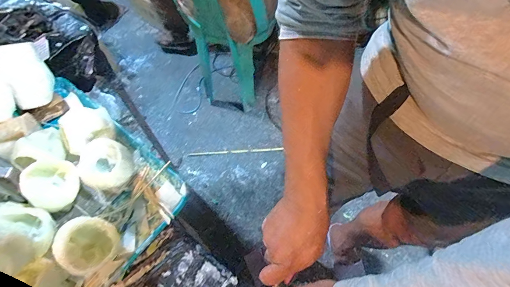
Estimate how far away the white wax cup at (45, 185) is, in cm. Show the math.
Opposite edges: (19, 185), (80, 185)
Real size ≈ 9.5 cm
Size in pixels = 80 - 19 = 61 px
Focal length ≈ 290 px
Distance = focal length × real size / size in pixels = 290 × 9.5 / 61 = 45.2 cm
